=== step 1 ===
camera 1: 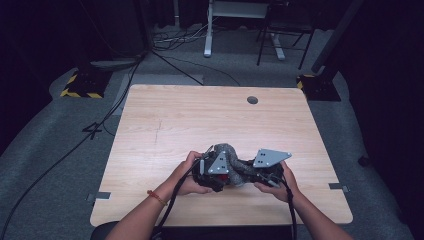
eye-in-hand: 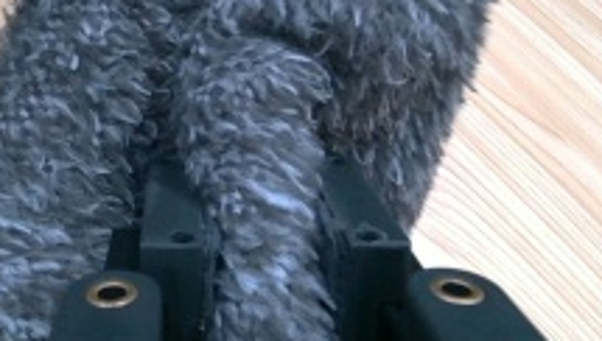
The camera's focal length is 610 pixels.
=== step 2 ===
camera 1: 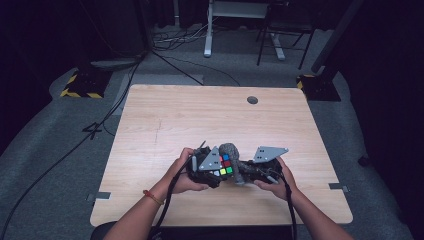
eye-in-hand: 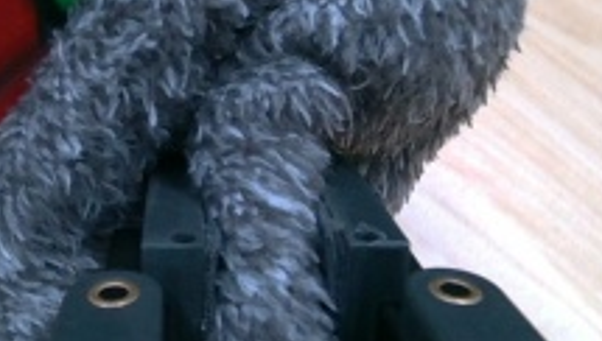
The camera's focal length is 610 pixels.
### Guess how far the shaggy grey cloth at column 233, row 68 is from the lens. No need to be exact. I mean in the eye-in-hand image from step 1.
Looks like 0.09 m.

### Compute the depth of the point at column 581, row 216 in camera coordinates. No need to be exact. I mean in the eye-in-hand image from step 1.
I'd estimate 0.29 m.

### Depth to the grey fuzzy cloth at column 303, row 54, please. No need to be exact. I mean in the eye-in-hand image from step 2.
I'd say 0.09 m.

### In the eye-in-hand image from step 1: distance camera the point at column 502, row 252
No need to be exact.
Roughly 0.26 m.

